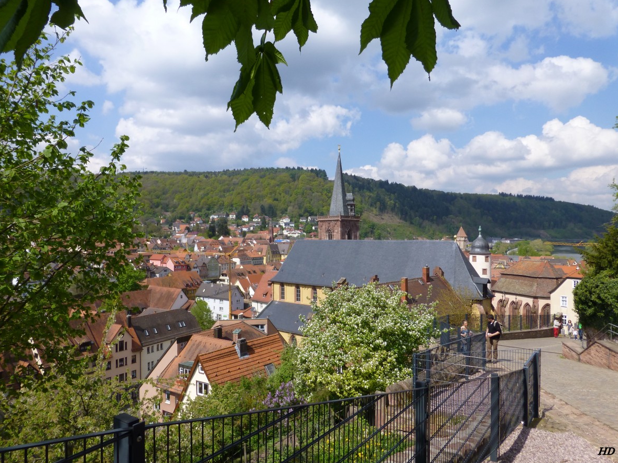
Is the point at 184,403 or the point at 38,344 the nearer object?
the point at 38,344

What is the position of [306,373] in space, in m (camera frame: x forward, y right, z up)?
(12.76, -0.08, -4.32)

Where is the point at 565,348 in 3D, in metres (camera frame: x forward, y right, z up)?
(16.08, 9.80, -4.46)

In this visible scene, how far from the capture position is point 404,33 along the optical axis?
127 cm

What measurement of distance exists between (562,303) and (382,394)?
1675 inches

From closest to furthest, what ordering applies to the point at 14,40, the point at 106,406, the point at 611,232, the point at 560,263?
the point at 14,40
the point at 106,406
the point at 611,232
the point at 560,263

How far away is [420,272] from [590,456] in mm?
30307

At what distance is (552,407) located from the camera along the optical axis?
378 inches

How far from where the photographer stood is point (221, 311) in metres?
67.1

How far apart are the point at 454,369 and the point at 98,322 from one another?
29295mm

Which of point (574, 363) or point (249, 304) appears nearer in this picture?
point (574, 363)

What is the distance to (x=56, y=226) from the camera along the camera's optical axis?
666cm

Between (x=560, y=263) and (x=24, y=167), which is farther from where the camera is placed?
(x=560, y=263)

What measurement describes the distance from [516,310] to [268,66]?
4993 cm

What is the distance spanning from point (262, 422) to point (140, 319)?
3649 cm

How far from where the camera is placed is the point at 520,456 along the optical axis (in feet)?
23.0

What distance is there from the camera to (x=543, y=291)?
144 ft

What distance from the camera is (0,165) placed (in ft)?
22.5

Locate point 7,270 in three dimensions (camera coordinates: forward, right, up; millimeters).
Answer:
(6048, -4336, -563)

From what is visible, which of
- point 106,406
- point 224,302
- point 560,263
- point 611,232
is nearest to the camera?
point 106,406

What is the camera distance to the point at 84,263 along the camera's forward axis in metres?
6.97

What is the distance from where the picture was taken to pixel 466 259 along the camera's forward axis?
36477 millimetres

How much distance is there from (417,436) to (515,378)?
4.06m
